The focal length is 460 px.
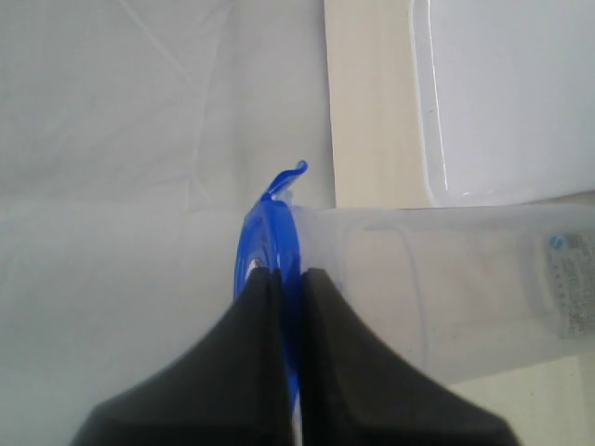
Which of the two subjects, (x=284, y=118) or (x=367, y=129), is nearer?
(x=367, y=129)

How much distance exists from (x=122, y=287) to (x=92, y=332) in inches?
2.25

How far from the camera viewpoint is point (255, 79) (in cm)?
59.1

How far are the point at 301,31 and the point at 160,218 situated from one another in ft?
1.01

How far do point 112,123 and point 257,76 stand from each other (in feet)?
0.61

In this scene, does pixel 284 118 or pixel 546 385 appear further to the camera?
pixel 284 118

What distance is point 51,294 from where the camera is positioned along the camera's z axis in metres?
0.52

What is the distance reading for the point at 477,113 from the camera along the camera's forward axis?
12.26 inches

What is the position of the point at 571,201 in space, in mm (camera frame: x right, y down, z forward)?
(150, -1, 251)

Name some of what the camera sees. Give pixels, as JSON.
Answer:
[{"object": "clear container", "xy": [418, 297]}]

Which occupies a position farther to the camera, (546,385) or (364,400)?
(546,385)

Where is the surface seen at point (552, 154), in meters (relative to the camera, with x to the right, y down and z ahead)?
(0.141, -0.026, 0.254)

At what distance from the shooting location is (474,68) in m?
0.31

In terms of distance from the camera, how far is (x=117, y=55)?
55.6 cm

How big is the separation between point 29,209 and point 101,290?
12.1 centimetres

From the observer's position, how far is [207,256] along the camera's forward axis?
55.7 cm

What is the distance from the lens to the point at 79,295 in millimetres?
521

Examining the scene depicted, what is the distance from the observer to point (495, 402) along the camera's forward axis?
30.9cm
